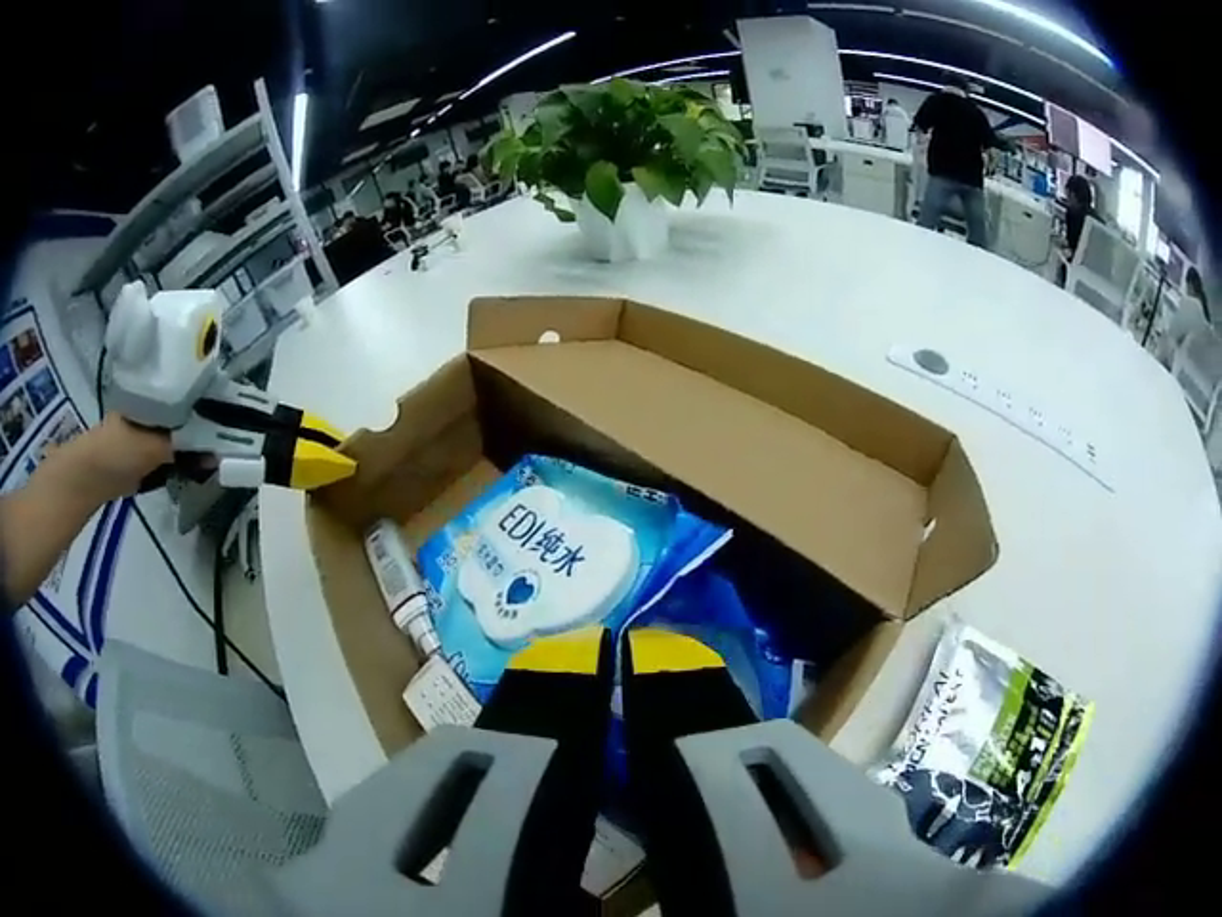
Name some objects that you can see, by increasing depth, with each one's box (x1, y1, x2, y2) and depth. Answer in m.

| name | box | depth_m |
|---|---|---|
| blue wet wipes pack | [418, 455, 731, 703] | 0.154 |
| brown cardboard box | [307, 298, 997, 755] | 0.159 |
| white bottle | [365, 520, 441, 659] | 0.211 |
| green potted plant | [483, 78, 745, 262] | 0.414 |
| gray mesh chair | [756, 128, 827, 199] | 2.262 |

